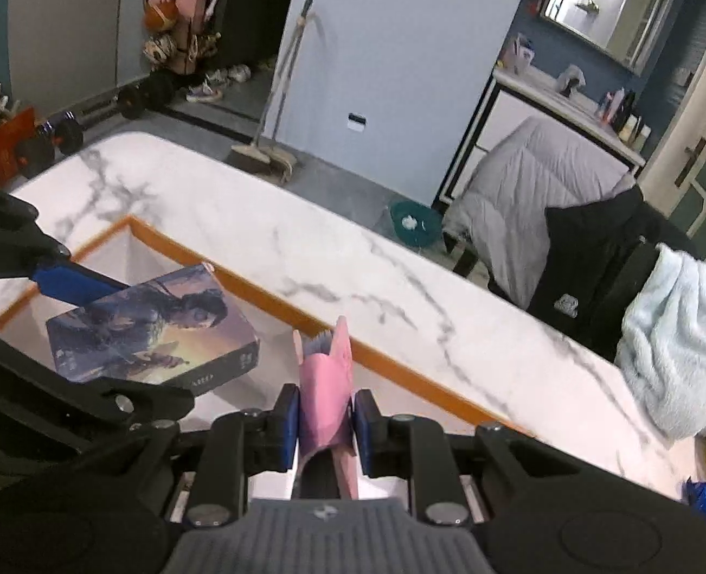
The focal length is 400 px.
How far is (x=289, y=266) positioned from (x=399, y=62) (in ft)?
4.828

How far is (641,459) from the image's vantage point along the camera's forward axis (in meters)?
0.361

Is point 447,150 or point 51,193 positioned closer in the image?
point 51,193

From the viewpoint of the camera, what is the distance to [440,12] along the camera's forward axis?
1330 mm

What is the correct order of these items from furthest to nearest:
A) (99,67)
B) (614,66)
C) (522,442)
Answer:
1. (99,67)
2. (614,66)
3. (522,442)

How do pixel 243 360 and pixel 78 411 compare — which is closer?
pixel 78 411

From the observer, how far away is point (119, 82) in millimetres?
2073

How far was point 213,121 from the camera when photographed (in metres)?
2.140

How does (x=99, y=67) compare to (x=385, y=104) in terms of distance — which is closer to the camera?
(x=385, y=104)

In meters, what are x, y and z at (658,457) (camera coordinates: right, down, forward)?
(0.390, 0.208, 0.370)

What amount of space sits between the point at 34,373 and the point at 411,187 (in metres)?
1.924

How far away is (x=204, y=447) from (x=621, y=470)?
459 mm

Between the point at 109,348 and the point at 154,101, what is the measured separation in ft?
8.256

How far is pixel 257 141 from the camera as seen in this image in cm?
180.2

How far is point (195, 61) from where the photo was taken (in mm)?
2288

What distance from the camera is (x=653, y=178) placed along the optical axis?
134.1 centimetres

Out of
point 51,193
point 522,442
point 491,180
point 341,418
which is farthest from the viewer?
point 491,180

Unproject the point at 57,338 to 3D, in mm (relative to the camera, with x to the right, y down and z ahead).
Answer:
(-128, 21, 142)

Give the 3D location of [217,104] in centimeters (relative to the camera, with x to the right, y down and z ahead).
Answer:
(-85.0, -117.1, 231.0)

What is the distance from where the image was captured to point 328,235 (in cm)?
46.8

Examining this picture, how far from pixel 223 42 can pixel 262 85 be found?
1.525ft

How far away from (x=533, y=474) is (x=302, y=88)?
1933 mm

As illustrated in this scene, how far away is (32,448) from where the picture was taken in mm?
73
